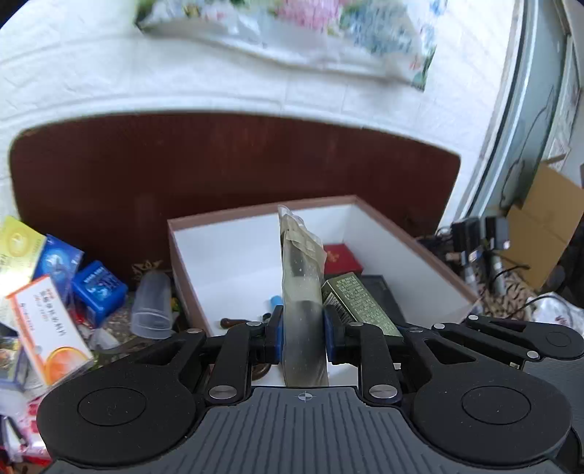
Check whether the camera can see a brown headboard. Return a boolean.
True

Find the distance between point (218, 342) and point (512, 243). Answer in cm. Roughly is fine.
145cm

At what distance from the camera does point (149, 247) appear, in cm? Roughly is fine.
34cm

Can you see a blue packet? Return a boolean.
True

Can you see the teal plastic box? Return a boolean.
False

